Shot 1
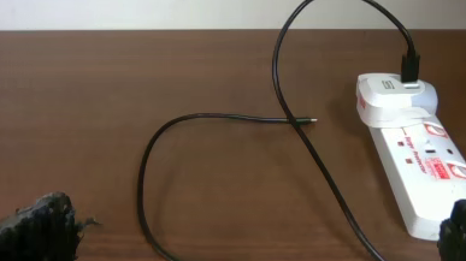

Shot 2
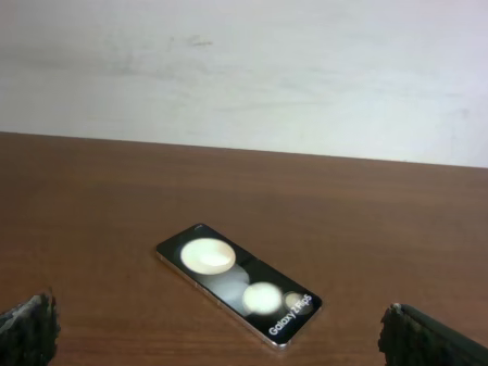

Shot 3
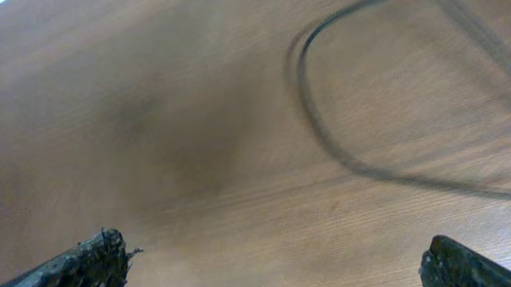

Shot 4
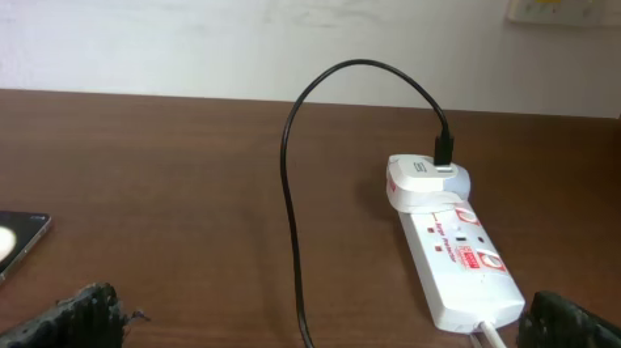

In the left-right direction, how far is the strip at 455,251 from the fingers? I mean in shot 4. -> Approximately 100mm to the right.
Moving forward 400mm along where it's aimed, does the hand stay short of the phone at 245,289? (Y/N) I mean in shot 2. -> N
